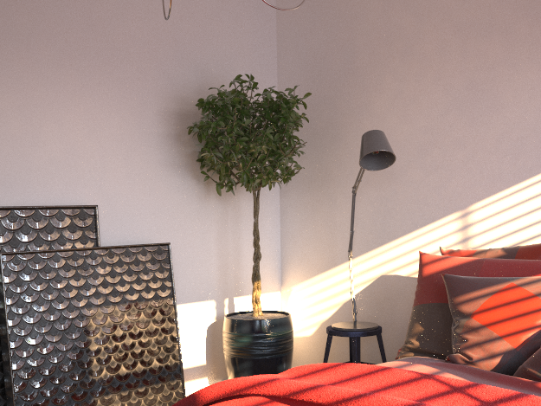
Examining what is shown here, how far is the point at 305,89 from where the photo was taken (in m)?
5.21

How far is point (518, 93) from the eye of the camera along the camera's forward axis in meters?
4.06

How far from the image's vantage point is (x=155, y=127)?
4690 millimetres

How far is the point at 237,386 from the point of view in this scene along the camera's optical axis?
8.72 feet

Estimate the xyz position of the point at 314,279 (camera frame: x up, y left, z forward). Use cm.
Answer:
(-52, -30, 516)

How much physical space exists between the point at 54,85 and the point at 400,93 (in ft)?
6.53

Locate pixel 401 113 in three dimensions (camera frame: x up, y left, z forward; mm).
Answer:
(537, -789, 4625)

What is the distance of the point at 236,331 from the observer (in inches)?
180

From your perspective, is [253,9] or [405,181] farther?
[253,9]

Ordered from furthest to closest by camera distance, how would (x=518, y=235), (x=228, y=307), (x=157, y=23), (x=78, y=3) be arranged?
(x=228, y=307)
(x=157, y=23)
(x=78, y=3)
(x=518, y=235)

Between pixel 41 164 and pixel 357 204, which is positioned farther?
pixel 357 204

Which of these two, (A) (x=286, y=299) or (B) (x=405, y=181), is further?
(A) (x=286, y=299)

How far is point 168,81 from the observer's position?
4.76 metres

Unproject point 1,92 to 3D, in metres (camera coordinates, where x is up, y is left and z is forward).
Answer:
(0.57, 1.38, 4.04)

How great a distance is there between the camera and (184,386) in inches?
175

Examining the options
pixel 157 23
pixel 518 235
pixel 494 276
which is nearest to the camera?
pixel 494 276

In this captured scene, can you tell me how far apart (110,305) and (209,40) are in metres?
1.84

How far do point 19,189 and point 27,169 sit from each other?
0.38 ft

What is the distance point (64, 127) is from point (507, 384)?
2.71m

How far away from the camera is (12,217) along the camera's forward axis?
13.0ft

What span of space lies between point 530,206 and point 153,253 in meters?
2.12

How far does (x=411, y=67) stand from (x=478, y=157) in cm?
71

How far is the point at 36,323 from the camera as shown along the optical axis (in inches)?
154
